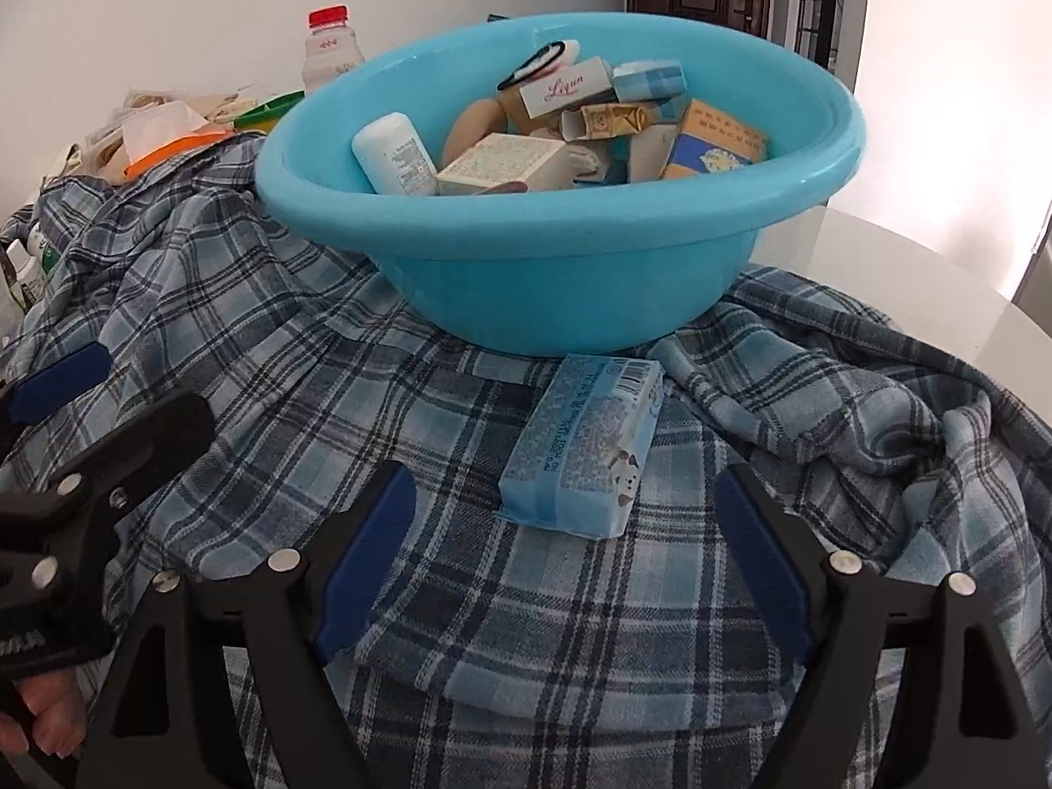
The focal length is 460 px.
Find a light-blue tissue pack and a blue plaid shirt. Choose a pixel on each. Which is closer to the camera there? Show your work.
Light-blue tissue pack: at (586, 442), depth ≈ 15.0 cm
Blue plaid shirt: at (341, 397), depth ≈ 20.2 cm
Depths: 15.0 < 20.2
Closer to the camera: light-blue tissue pack
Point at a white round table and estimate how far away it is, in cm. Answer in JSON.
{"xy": [936, 278], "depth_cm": 30.9}
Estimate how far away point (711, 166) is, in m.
0.21
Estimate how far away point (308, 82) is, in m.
0.34
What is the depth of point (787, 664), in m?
0.11
